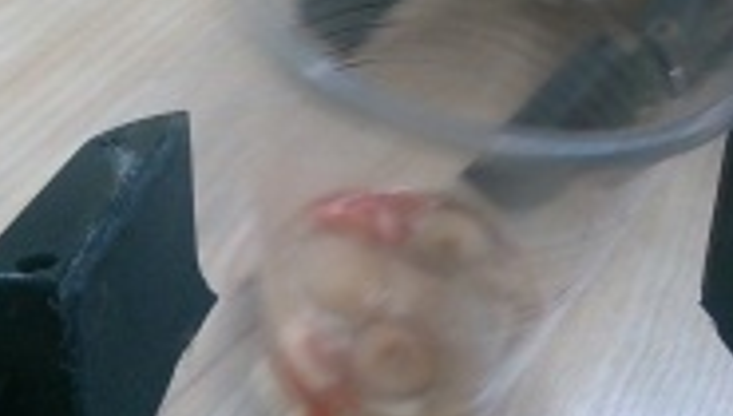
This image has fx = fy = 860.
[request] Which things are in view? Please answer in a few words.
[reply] Gripper fingers, clear container, blurry red-and-beige contents, wood-grain surface
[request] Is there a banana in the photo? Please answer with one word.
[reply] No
[request] Hey, which is nearer the camera, pixel (x=635, y=406) or pixel (x=128, y=176)?
[reply] Pixel (x=128, y=176)
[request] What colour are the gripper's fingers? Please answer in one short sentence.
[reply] The gripper's fingers are black.
[request] What's the depth of the cup near (x=469, y=148) in this frame? I need it in centimeters.
[reply] Approx. 9.9 cm
